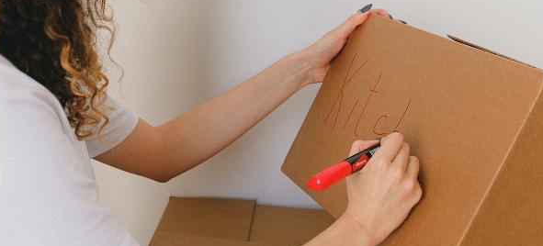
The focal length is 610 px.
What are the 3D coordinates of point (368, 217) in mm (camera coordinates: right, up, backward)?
(99, -96, -627)

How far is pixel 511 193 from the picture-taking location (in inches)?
21.9

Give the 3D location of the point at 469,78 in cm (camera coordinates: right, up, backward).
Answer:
(19, 4, -61)

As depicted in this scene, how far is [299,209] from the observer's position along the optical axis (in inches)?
43.6

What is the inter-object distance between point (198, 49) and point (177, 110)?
0.12 metres

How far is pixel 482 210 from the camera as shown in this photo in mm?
556

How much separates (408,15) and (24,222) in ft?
2.12

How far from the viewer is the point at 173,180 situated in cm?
113

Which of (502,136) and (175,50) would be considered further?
(175,50)

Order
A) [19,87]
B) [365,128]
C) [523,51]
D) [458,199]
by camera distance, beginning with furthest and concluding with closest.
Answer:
[523,51], [365,128], [458,199], [19,87]

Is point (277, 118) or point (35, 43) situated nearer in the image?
point (35, 43)

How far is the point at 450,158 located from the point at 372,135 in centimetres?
12

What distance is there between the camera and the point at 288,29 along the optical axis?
3.19 feet

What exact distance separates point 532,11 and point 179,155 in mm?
542

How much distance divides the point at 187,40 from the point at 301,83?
0.23 meters

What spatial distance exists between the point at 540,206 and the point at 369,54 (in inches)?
11.1

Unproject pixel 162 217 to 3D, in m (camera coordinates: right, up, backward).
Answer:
(-0.20, -0.17, -1.10)

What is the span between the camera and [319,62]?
0.87 meters

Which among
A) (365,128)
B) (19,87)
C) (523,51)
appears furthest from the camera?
(523,51)

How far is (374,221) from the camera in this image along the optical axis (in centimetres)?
62

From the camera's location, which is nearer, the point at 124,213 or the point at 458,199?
the point at 458,199

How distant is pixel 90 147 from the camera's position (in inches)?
31.3

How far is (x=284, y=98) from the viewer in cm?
91
